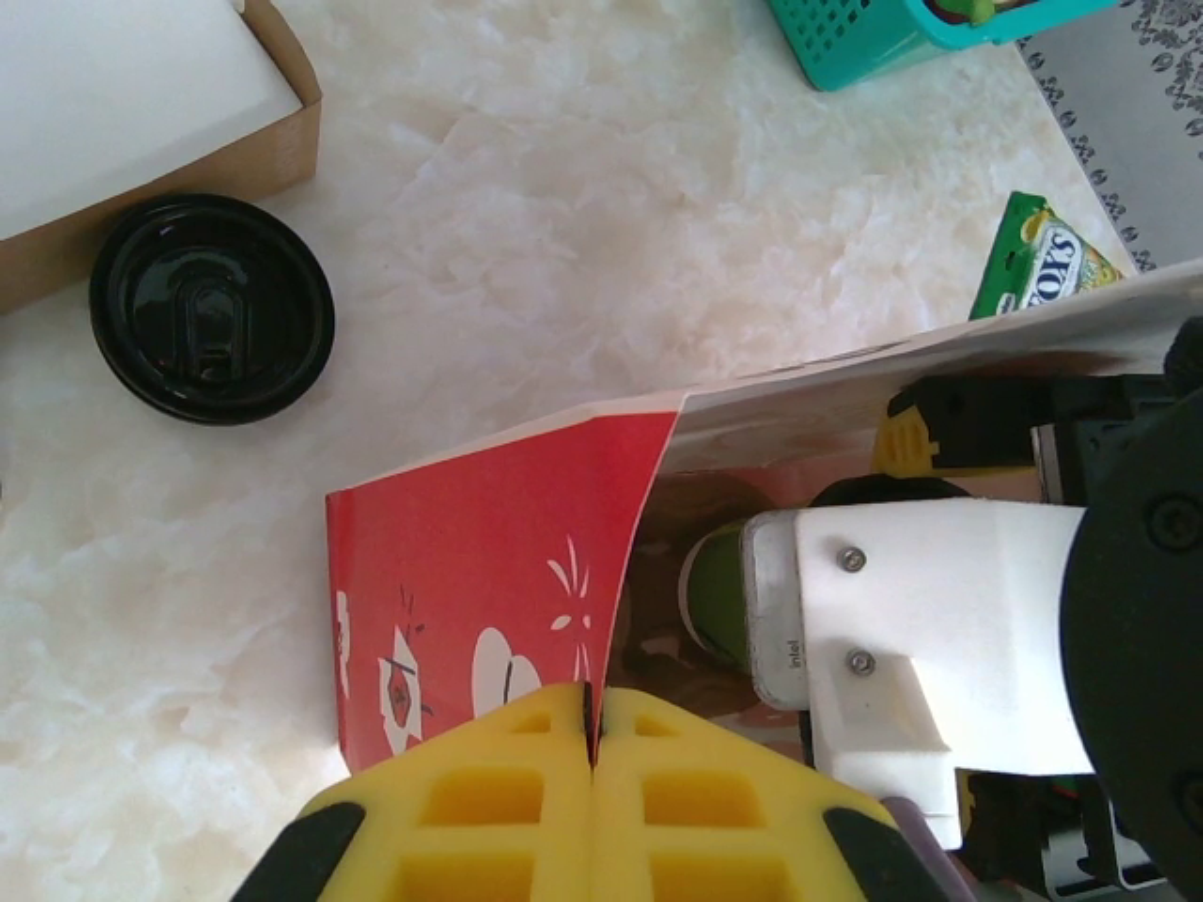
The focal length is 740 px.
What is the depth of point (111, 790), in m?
0.281
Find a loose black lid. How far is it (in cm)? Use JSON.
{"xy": [211, 309], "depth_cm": 30.3}
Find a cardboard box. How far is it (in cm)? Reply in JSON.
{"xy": [132, 113], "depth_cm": 29.1}
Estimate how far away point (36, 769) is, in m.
0.273
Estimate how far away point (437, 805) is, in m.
0.069
